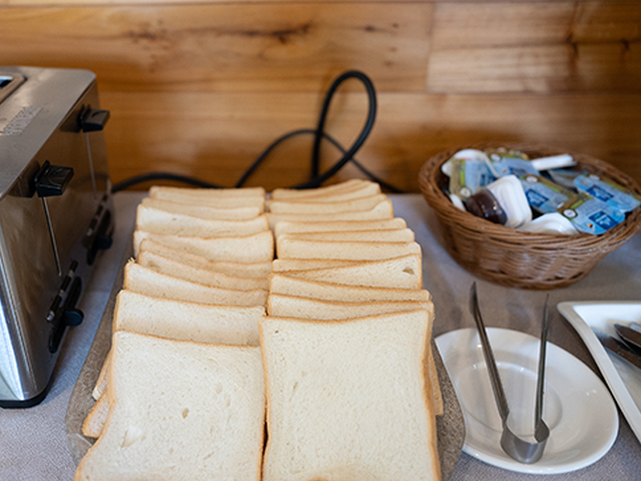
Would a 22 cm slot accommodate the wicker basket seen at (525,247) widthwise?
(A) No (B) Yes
B
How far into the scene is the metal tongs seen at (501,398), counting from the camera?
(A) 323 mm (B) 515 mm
B
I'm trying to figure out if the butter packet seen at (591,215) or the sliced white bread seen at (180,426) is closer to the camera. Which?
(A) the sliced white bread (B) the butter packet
A
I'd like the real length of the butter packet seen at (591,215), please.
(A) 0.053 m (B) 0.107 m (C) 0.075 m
A
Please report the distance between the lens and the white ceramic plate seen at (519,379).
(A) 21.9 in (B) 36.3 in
A
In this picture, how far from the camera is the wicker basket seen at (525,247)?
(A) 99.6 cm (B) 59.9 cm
B
